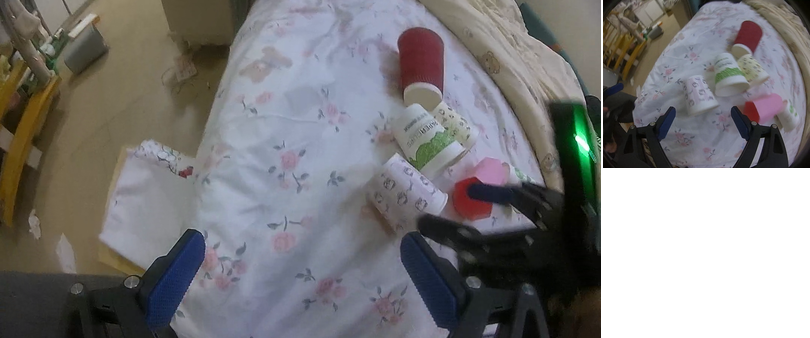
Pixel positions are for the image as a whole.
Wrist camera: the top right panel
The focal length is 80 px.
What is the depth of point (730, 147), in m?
0.153
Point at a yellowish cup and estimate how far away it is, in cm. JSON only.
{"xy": [753, 68], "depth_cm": 14.0}
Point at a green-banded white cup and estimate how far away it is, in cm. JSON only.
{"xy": [727, 76], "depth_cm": 13.5}
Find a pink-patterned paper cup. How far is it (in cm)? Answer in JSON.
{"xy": [699, 95], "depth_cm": 13.9}
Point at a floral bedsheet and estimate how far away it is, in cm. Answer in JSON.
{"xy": [693, 148], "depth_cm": 16.1}
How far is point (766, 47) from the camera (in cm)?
20.5
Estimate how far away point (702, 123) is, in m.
0.182
